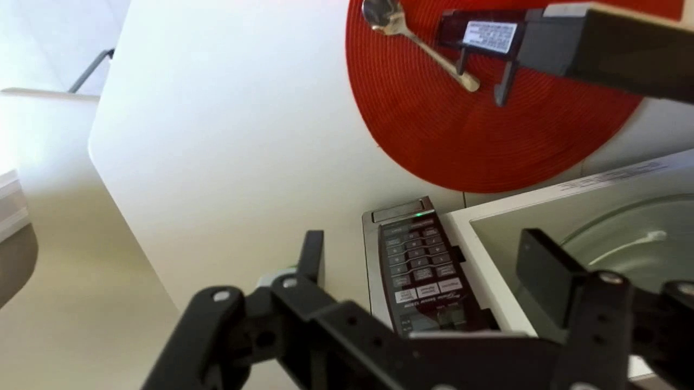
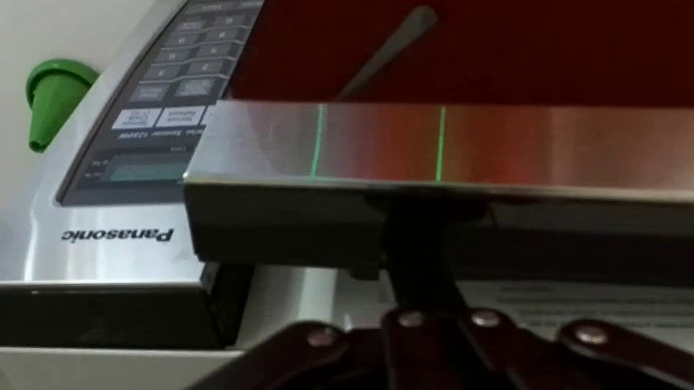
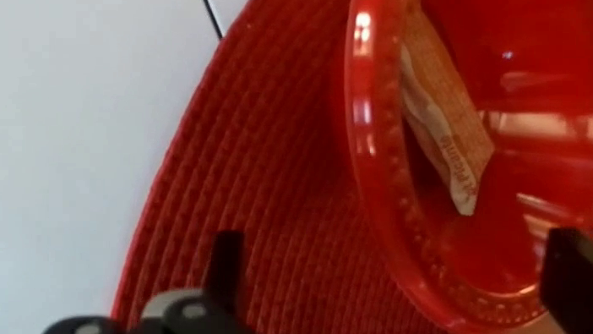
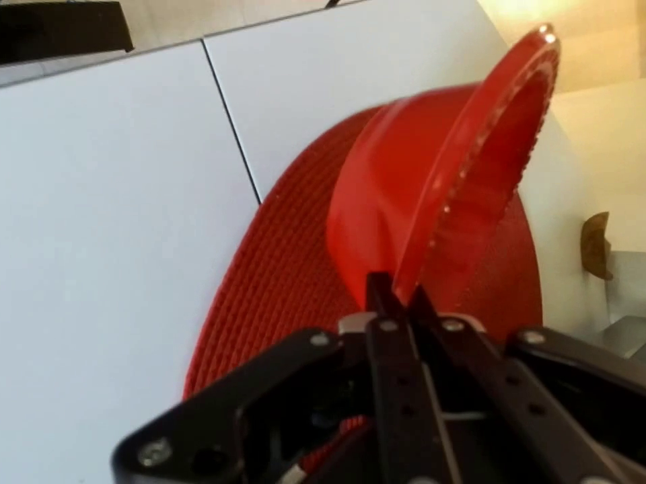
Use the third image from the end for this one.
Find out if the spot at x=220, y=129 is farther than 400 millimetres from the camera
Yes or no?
No
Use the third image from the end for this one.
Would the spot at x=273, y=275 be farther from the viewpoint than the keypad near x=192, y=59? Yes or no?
No
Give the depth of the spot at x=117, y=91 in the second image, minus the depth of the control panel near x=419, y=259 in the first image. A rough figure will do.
-99 millimetres
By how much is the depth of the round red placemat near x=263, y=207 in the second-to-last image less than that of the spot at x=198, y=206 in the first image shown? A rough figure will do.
359 millimetres
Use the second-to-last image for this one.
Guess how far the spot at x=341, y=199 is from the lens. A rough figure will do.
196 millimetres
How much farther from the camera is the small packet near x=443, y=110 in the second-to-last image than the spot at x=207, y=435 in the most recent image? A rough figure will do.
118 millimetres
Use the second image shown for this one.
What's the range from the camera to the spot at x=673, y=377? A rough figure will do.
111 millimetres
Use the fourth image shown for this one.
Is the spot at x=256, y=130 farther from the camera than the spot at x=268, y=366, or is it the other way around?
The spot at x=256, y=130
